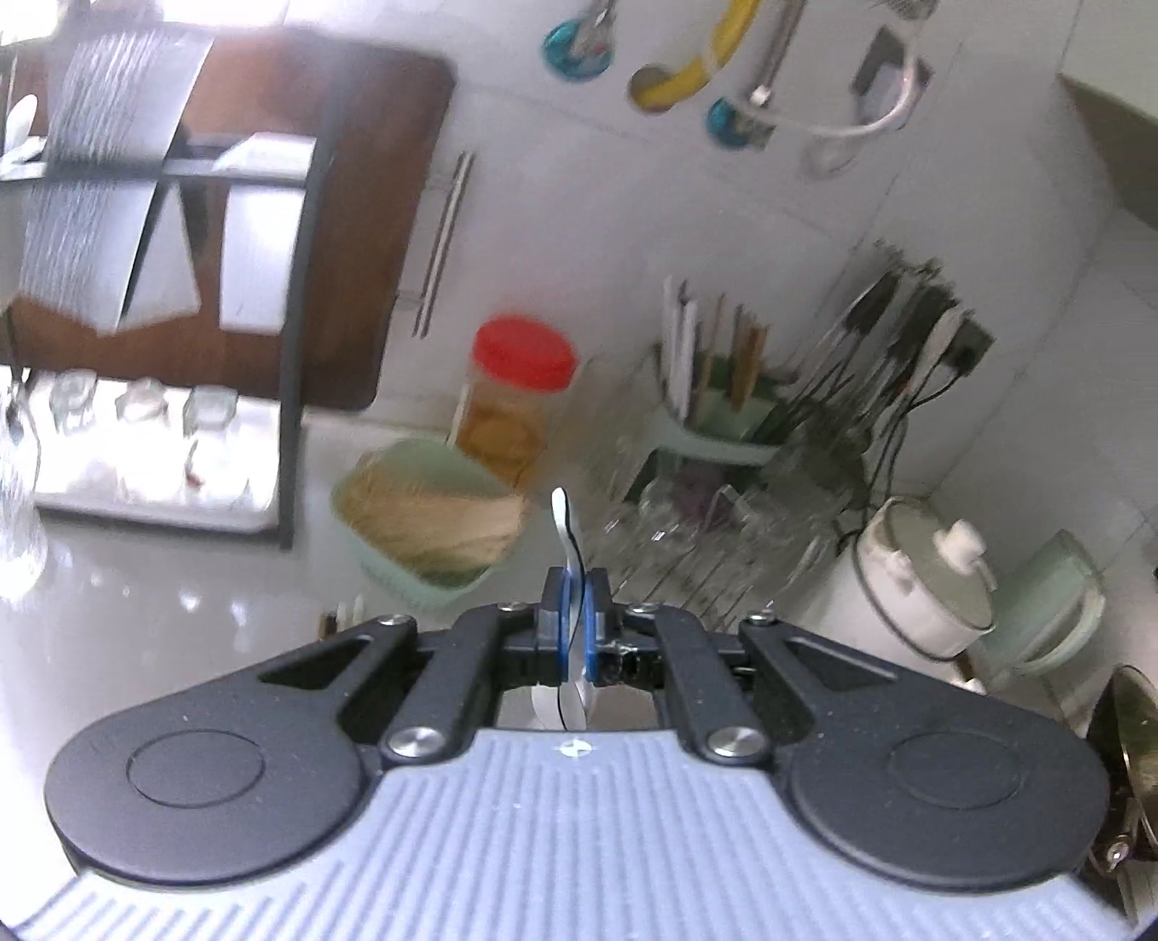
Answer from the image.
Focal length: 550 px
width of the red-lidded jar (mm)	84
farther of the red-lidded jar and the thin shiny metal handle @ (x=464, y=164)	red-lidded jar
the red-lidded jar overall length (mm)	142
